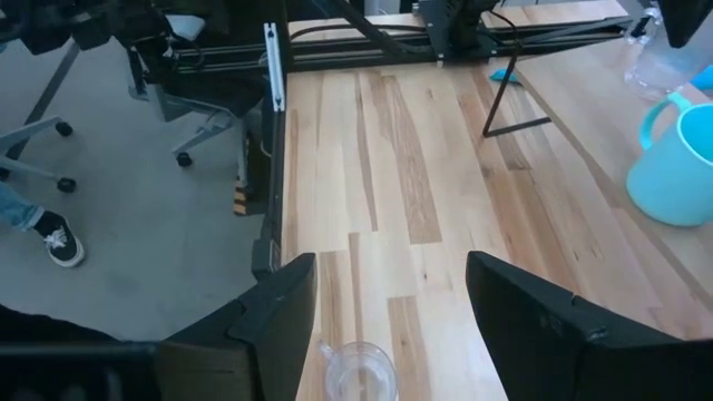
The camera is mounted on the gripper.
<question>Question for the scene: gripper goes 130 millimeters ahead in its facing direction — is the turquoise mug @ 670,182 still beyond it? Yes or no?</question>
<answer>yes</answer>
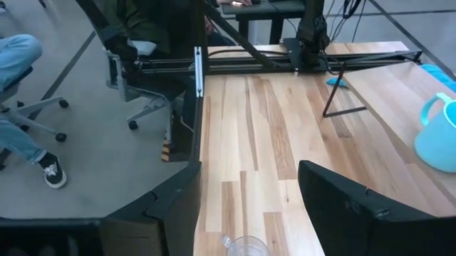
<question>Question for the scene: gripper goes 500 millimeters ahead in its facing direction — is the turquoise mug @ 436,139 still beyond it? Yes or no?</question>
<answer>no</answer>
